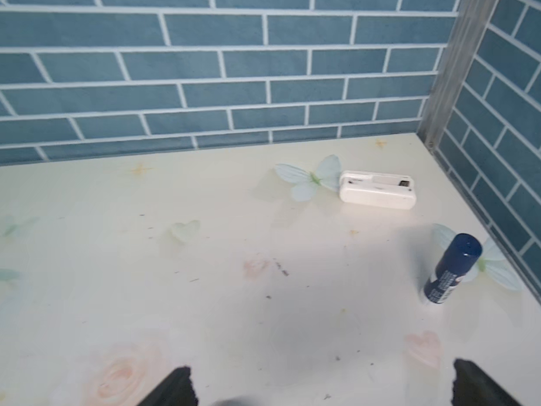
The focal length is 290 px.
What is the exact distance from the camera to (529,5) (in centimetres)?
33.4

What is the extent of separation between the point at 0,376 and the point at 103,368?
8.2cm

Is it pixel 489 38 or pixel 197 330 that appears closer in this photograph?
pixel 197 330

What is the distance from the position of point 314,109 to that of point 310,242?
238mm

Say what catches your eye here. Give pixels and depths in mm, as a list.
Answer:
- upright blue tube (452, 270): 251 mm
- white case (378, 191): 383 mm

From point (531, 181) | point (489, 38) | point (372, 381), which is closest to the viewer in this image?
point (372, 381)

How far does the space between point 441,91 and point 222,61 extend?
0.363m

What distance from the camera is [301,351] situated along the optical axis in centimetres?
28.2

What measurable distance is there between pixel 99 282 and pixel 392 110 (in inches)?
19.69

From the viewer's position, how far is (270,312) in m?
0.310

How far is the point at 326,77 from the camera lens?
1.521 feet

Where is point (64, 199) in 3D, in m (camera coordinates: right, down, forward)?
(-0.263, -0.003, 0.433)

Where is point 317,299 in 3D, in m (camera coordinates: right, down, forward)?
(0.054, 0.099, 0.317)

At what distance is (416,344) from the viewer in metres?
0.277

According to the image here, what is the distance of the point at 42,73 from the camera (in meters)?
0.434

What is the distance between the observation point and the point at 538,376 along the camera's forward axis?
0.247 meters

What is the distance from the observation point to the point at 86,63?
1.408ft

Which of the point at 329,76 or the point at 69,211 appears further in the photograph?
the point at 329,76
